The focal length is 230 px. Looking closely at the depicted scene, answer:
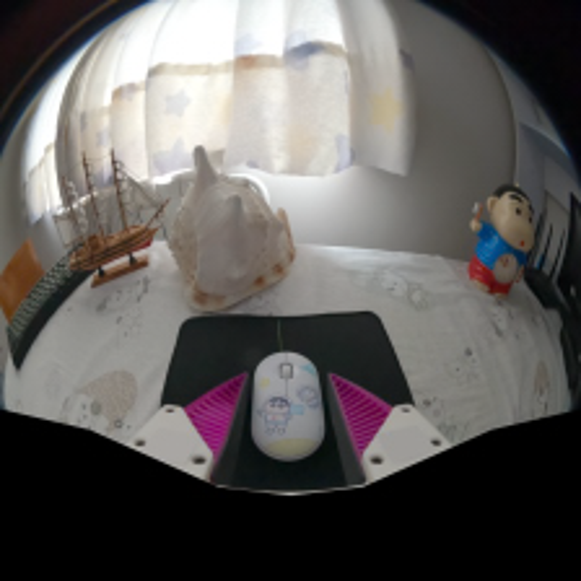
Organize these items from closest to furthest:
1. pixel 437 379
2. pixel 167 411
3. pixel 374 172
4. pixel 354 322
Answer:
pixel 167 411 → pixel 437 379 → pixel 354 322 → pixel 374 172

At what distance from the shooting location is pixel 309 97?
0.316m

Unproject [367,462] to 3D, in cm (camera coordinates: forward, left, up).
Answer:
(6.1, -2.8, -6.4)

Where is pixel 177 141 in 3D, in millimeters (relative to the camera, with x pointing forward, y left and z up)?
(443, 297, 390)

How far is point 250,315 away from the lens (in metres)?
0.275

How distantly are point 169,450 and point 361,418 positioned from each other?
89 millimetres

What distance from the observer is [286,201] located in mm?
602

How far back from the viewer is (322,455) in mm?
152

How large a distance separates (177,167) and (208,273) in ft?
1.438

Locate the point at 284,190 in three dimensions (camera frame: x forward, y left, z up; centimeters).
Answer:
(58.1, 1.8, 27.1)

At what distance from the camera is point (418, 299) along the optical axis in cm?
30.5

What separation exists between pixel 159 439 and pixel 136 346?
0.209 metres

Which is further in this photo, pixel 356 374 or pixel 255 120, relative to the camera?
pixel 255 120

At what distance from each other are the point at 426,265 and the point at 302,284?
0.807 feet

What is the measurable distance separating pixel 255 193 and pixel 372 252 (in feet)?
0.774

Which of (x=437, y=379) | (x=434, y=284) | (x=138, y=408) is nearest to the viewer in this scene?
(x=138, y=408)

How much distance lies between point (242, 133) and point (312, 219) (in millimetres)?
313

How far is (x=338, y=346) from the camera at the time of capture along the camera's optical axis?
0.243 m

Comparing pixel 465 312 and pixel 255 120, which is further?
pixel 255 120

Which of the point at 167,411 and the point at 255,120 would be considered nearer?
the point at 167,411

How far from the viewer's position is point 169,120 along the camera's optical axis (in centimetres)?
38.5

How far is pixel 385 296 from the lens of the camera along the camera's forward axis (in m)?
0.309

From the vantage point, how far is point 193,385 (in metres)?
0.197
